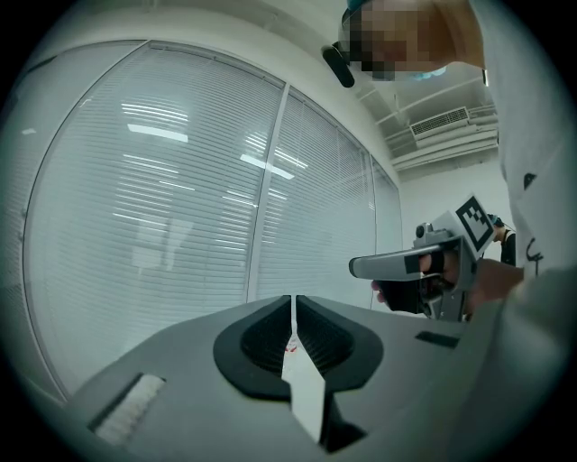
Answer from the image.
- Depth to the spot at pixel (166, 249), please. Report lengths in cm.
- The depth is 35.9 cm.
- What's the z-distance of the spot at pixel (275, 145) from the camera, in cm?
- 58.6 cm.
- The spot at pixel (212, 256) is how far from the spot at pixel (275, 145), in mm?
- It's about 559 mm.
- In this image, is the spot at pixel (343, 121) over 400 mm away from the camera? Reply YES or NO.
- YES
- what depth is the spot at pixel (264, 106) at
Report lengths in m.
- Around 0.600 m.
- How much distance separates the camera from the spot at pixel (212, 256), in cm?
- 44.8 cm, roughly.
